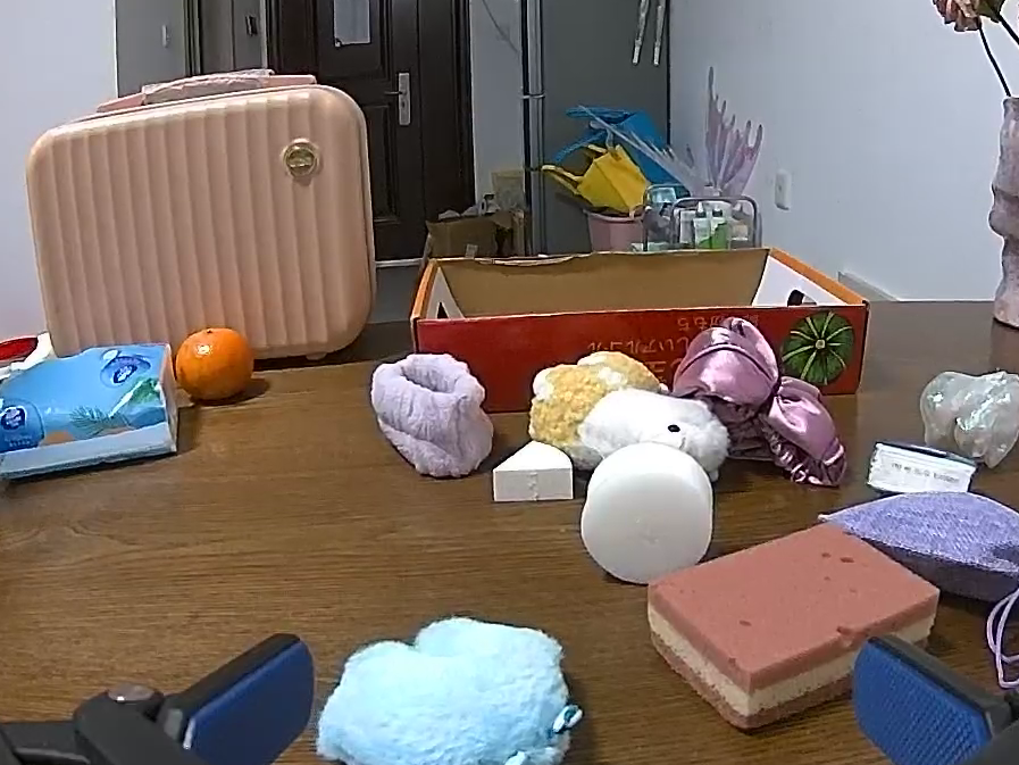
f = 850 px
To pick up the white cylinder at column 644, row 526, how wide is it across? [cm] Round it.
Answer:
Approx. 6 cm.
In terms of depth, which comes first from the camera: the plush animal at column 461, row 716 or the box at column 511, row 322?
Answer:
The plush animal.
